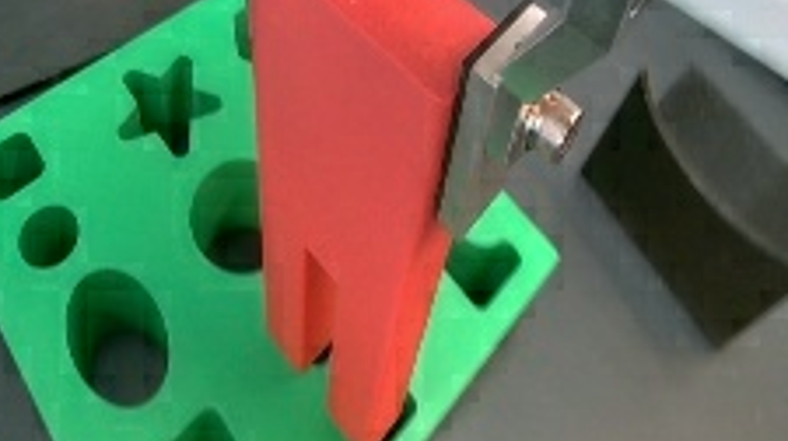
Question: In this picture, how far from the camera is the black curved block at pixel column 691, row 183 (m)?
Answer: The depth is 0.318 metres.

